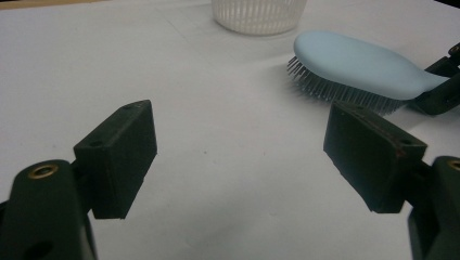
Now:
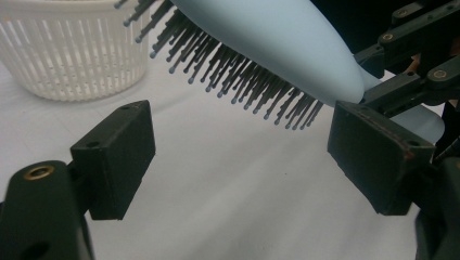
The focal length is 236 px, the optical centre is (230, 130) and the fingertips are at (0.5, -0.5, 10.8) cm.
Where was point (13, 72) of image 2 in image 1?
[214, 12]
